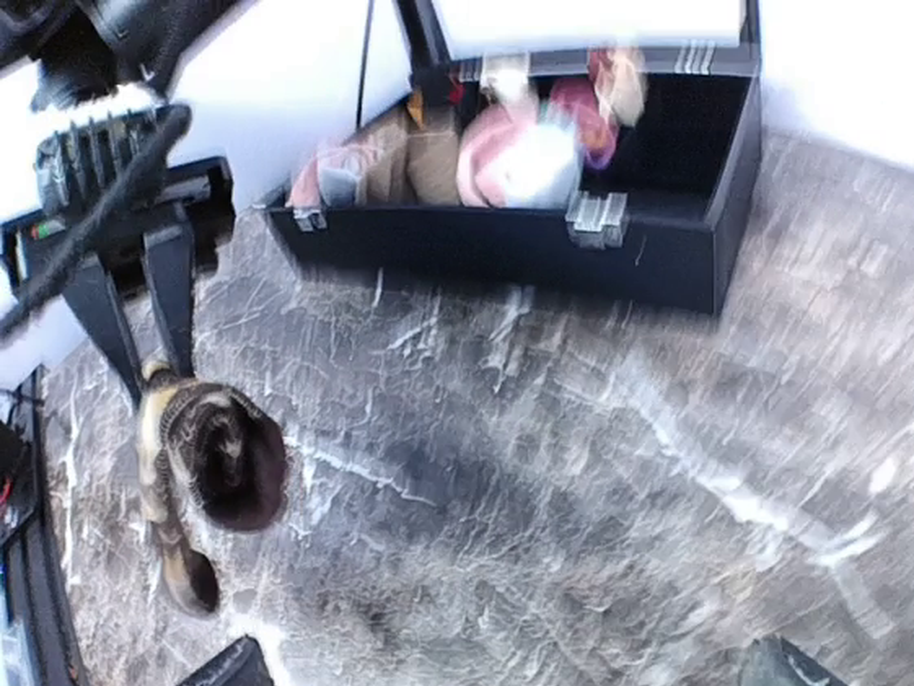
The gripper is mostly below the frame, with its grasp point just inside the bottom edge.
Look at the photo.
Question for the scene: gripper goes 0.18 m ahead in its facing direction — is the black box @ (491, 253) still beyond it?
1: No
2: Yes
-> 2
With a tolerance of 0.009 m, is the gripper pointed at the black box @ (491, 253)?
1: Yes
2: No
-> 2
